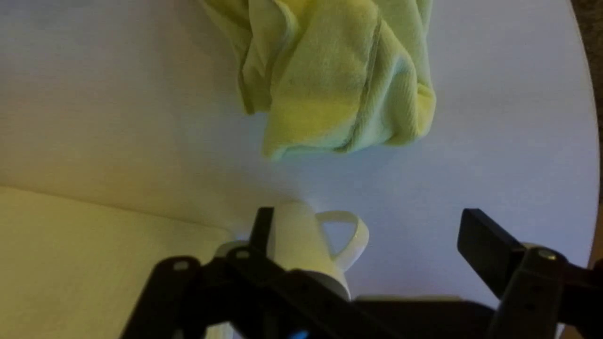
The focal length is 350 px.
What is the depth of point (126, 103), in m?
0.29
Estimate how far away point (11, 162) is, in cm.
31.2
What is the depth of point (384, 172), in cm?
34.7
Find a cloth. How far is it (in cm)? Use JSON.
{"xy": [331, 54], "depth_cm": 22.7}
